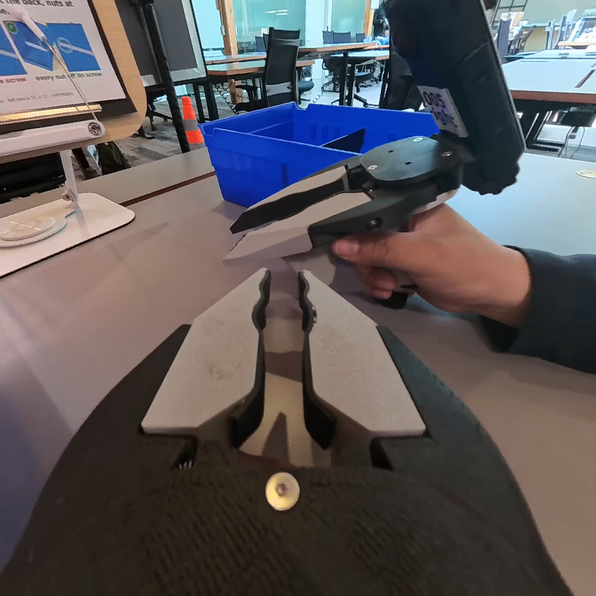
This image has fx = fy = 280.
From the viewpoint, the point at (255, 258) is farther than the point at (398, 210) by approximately 3cm.
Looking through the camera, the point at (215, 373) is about 8cm away.
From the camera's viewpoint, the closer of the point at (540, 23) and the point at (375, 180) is the point at (375, 180).
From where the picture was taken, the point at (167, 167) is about 55cm away.
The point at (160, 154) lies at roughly 317cm from the camera.
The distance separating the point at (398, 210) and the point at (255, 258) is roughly 9cm.
